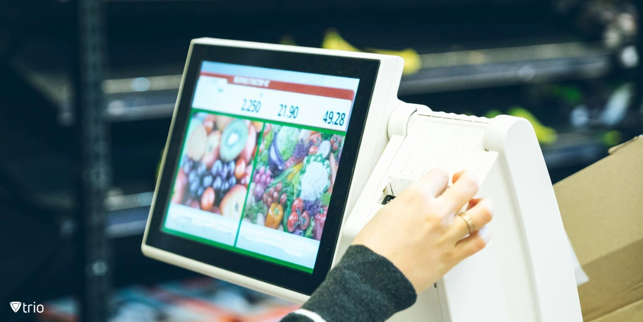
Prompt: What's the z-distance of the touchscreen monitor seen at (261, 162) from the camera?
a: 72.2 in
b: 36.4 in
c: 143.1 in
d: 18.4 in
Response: b

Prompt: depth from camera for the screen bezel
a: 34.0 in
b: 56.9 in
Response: a

